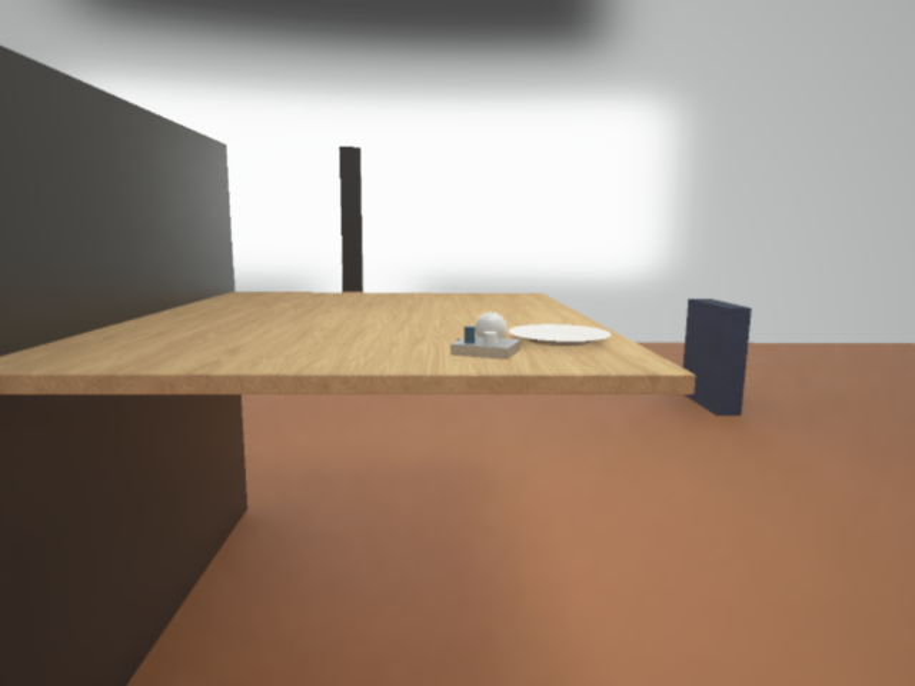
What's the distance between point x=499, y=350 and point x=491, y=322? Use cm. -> 11.3
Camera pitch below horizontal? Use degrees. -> 10
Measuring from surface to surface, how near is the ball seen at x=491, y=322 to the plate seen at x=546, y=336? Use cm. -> 1.7
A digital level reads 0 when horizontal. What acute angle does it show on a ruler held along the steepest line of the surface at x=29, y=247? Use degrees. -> 90
